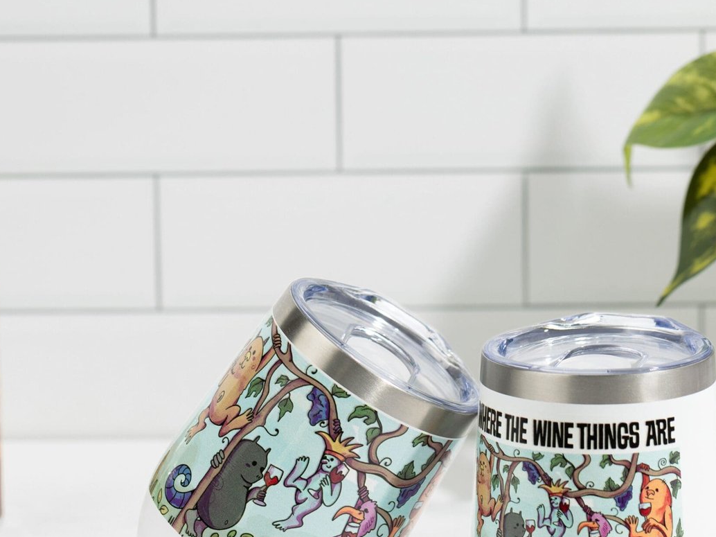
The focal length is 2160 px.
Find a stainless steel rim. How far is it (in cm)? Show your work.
Position in the image: (597, 384)
Edges: (480, 382), (712, 382)
Size in pixels = 712 - 480 = 232 px
Physical size ≈ 7.0 cm
Depth = focal length * physical size / size in pixels = 2160 * 7.0 / 232 = 65.2 cm
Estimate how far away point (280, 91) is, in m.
0.951
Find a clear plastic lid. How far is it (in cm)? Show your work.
Position in the image: (599, 358)
Edges: (482, 365), (712, 356)
Size in pixels = sqrt((712 - 482)^2 + (365 - 356)^2) = 230 px
Physical size ≈ 7.4 cm
Depth = focal length * physical size / size in pixels = 2160 * 7.4 / 230 = 69.5 cm
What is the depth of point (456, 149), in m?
0.957
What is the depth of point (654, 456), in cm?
65.7
